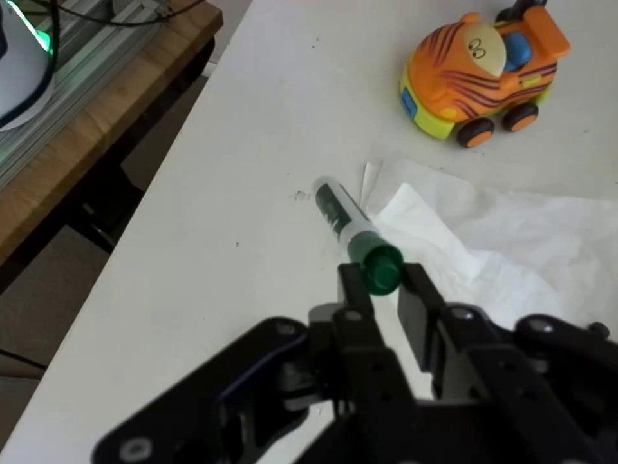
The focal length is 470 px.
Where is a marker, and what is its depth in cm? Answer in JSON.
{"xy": [380, 260], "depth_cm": 16.9}
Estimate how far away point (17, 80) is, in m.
0.563
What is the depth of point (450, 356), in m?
0.115
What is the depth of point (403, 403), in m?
0.087
